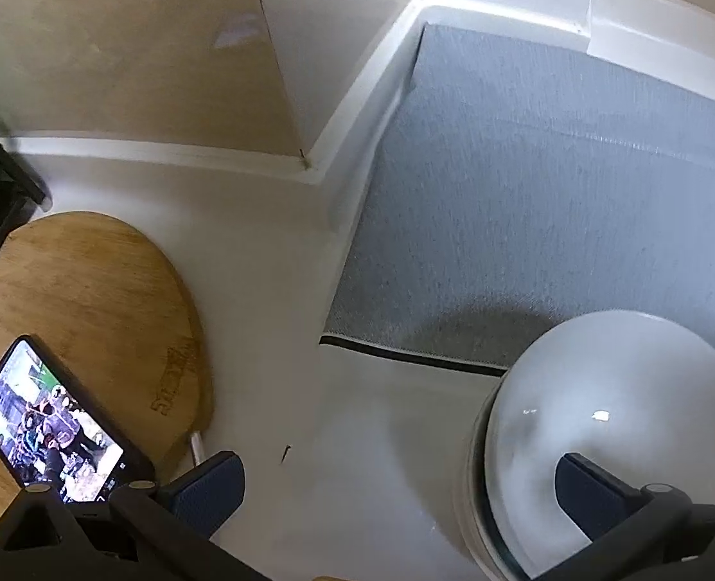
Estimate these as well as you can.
Which has the larger depth value, pixel (138, 411) or pixel (645, 81)? Tell me briefly.
Answer:
That would be pixel (645, 81).
What is the depth separation between pixel (711, 515) and the phone at (60, 421), the farther of the two? A rough figure will do. Tell me briefly.
Answer:
193 millimeters farther.
What's the camera's distance to pixel (142, 87)? A rough figure will do. Tell me briefly.
Answer:
The depth is 262 millimeters.
From where the camera sits, does pixel (295, 192) lie nearer than pixel (679, 94)? Write 1 for yes and 0 for no.
Answer:
1
How far back from the lens is pixel (169, 117)? A rough figure will do. Tell me briefly.
Answer:
The camera is 283 millimeters from pixel (169, 117).
Measure the straight-line distance from the phone at (60, 421) to pixel (679, 94). A rough figure will do. Tell me briefly.
Answer:
That's roughly 555 millimeters.
